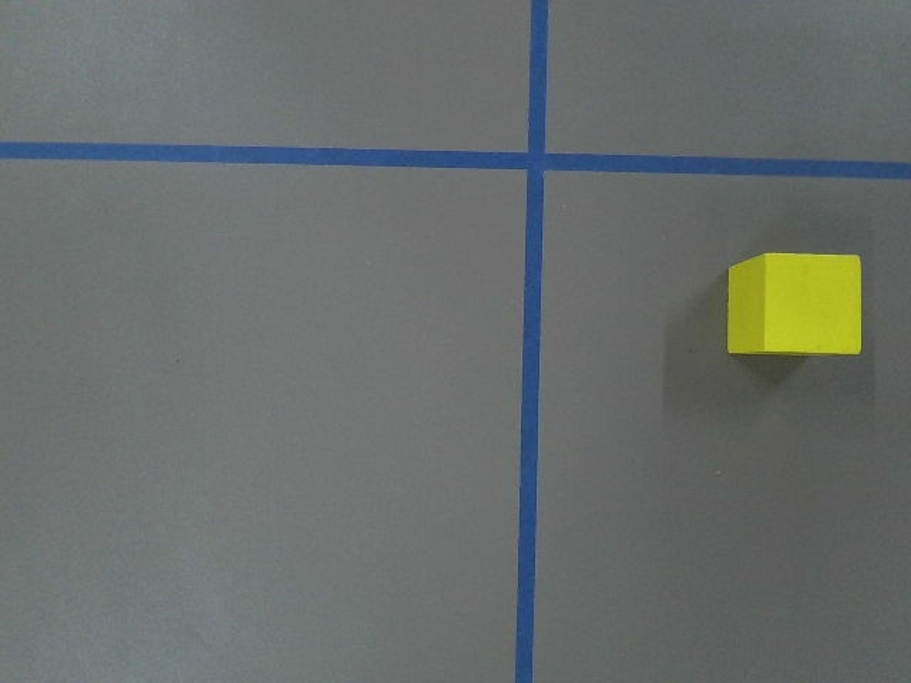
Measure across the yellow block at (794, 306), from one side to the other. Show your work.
Physical size ~ 5.1 cm
Edges: (794, 253), (794, 353)
Apparent size = 353 - 253 = 100 px
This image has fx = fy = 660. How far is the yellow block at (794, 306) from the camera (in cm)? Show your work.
Distance from the camera = focal length * physical size / apparent size = 660 * 5.1 / 100 = 33.7 cm
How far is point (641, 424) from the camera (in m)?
0.38
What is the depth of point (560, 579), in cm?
38.1
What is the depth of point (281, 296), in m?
0.39
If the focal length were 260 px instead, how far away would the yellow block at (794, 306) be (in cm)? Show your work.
Distance from the camera = focal length * physical size / apparent size = 260 * 5.1 / 100 = 13.3 cm
